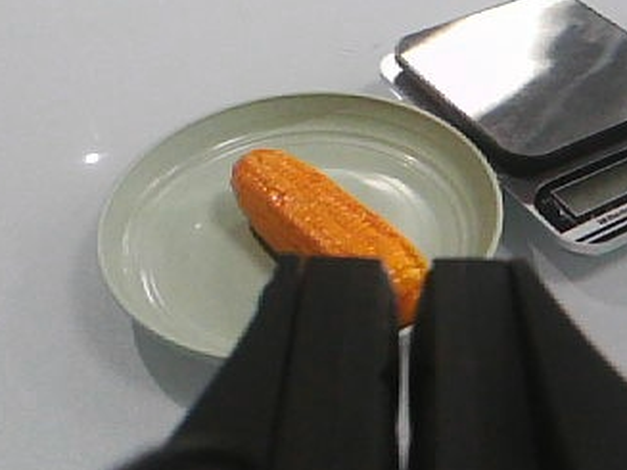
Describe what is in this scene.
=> An orange-yellow object that looks like an ear of corn lies on a round, pale green plate on a light grey surface. A scale with a shiny metal top is partly in view at the upper right. Two dark gripper fingers reach in from the bottom, covering part of the plate.
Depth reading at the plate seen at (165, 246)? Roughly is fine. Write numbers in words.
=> Forty-nine centimetres
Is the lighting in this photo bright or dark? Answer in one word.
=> Bright
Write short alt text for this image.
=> Dark gripper fingers in front of what looks like an ear of corn on a pale green plate, with a scale nearby.
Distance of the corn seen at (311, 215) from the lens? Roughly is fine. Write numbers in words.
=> Forty-four centimetres
